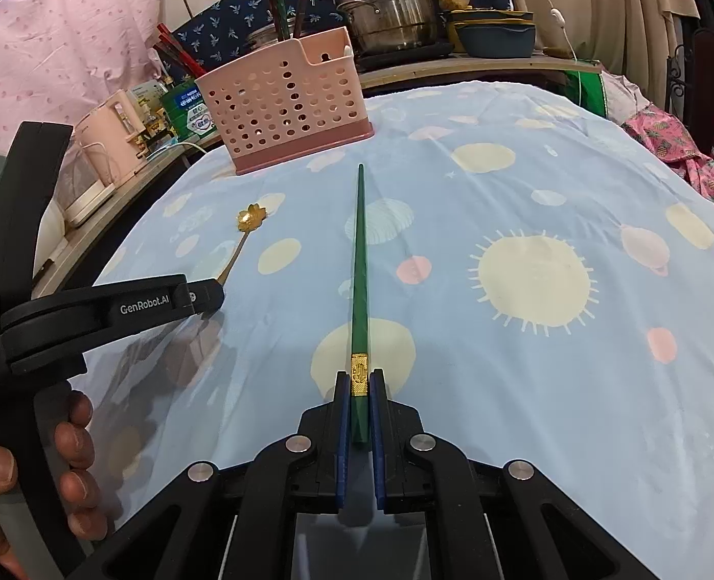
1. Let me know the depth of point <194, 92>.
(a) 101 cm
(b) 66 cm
(b)
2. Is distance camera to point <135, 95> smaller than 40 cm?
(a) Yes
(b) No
(b)
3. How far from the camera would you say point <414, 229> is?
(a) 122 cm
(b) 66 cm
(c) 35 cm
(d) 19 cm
(d)
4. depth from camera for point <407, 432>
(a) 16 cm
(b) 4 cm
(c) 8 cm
(c)
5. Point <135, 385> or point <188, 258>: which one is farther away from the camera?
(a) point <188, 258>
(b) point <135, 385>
(a)
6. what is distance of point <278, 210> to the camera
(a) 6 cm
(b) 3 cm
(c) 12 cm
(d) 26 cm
(d)
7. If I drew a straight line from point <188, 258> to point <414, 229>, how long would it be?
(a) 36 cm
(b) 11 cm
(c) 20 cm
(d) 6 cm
(c)
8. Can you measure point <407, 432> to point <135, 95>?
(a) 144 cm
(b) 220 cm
(a)
